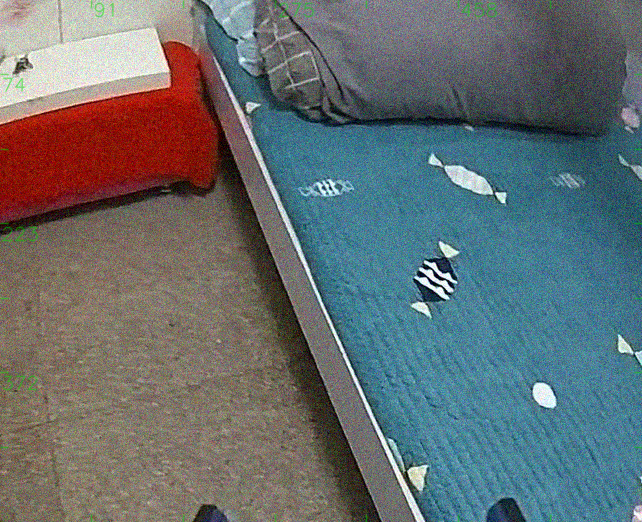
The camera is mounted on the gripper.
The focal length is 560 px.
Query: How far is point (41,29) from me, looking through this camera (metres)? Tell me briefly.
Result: Estimated at 1.314m.
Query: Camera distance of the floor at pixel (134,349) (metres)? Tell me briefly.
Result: I'd say 1.193m.
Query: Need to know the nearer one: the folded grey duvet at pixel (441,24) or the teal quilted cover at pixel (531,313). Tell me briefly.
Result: The teal quilted cover.
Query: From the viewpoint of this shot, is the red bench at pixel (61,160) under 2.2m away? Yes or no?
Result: Yes.
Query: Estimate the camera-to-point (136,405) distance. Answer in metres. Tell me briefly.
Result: Point (136,405) sits about 1.101m away.
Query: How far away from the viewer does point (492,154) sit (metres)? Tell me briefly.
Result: Depth: 1.141m.
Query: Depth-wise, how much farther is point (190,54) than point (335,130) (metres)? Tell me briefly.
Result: Depth difference is 0.361m.
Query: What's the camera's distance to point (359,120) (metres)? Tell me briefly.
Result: Roughly 1.129m.
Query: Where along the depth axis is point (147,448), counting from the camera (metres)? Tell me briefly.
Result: 1.039m from the camera.
